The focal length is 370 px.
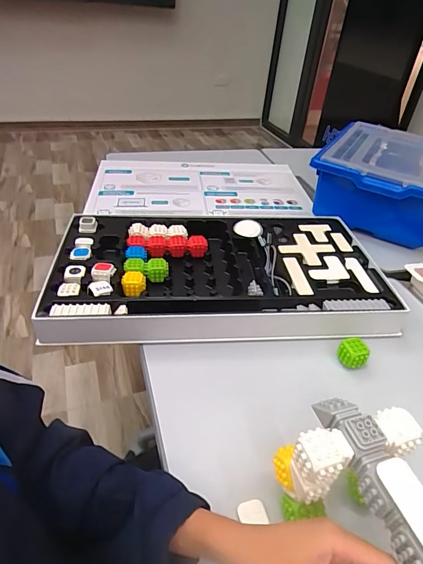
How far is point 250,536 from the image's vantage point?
30.1 centimetres

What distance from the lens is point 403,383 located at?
520 millimetres

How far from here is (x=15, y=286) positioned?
153.6 cm

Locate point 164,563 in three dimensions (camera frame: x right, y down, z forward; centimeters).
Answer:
(-3.9, 23.2, 30.7)

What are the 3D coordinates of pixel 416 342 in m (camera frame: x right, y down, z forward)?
(0.318, 0.094, 0.576)

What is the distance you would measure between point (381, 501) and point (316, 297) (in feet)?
1.077

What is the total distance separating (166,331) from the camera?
1.734 feet

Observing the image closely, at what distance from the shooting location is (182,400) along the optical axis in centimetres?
46.9

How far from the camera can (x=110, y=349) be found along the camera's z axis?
1.284m

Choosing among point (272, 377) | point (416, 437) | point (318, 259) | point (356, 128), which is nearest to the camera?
point (416, 437)

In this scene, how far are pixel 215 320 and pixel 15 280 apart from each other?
131.5 centimetres

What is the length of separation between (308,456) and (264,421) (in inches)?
5.83

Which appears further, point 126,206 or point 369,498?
point 126,206

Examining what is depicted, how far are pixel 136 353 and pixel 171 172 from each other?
0.608 m

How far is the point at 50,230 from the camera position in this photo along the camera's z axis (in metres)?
1.818

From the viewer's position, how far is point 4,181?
2182 mm

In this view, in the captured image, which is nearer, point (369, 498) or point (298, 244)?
point (369, 498)

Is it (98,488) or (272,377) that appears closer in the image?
(98,488)

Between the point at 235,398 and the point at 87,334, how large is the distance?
0.721 feet

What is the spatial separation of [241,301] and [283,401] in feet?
0.513

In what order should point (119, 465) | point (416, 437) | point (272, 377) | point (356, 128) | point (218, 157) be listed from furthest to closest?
point (218, 157), point (356, 128), point (272, 377), point (119, 465), point (416, 437)

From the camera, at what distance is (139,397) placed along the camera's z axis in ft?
3.838

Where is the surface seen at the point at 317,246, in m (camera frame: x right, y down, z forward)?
(0.197, -0.066, 0.691)
